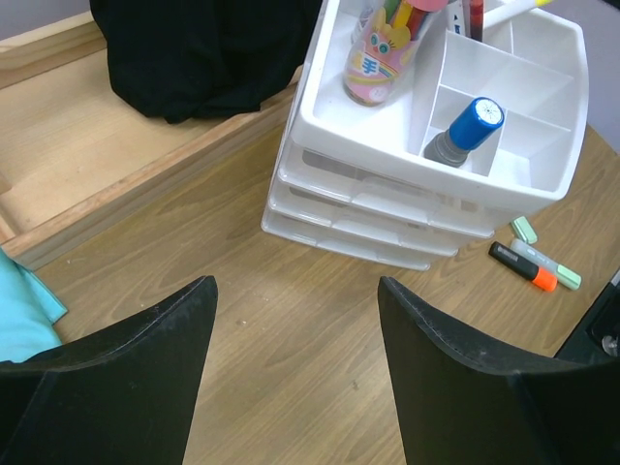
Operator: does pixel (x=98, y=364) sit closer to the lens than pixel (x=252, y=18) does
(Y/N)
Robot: Y
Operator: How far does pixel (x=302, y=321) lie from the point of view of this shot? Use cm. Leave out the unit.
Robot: 45.6
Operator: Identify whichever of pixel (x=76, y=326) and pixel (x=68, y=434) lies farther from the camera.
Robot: pixel (x=76, y=326)
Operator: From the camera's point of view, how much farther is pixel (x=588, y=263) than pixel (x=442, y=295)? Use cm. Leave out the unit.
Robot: 8.5
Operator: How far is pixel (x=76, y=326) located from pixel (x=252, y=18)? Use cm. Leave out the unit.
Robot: 37.1
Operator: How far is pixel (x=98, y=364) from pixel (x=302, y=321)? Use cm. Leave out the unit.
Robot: 39.6
